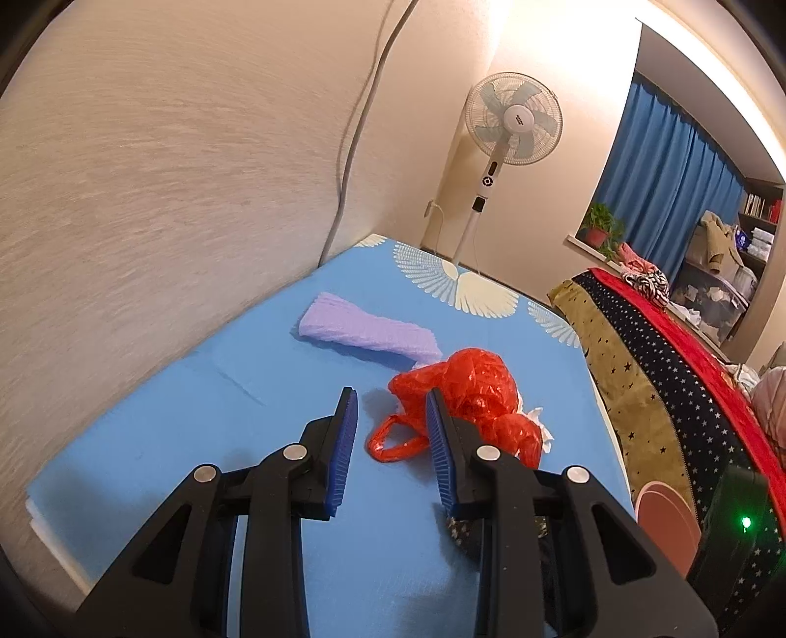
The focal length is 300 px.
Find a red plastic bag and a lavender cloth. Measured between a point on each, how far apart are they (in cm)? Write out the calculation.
Red plastic bag: pixel (476, 384), depth ≈ 19.8 cm
Lavender cloth: pixel (331, 317), depth ≈ 31.3 cm
Offset in the image plane ≈ 13.0 cm
Depth offset = 31.3 - 19.8 = 11.5 cm
Total distance = √(offset in the image plane² + depth offset²) = √(13.0² + 11.5²) = 17.4 cm
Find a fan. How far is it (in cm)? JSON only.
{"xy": [511, 114], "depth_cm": 95.0}
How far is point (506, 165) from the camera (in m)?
1.337
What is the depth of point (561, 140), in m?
1.199
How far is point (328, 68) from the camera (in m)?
0.212
